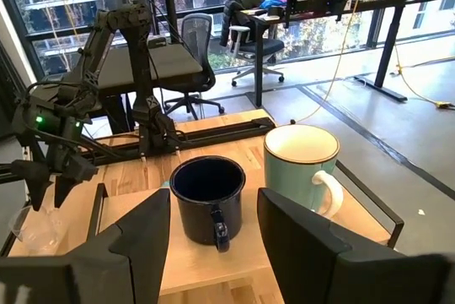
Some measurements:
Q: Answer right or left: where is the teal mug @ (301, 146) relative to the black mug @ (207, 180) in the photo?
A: right
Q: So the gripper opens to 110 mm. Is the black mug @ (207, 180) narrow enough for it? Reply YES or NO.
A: YES.
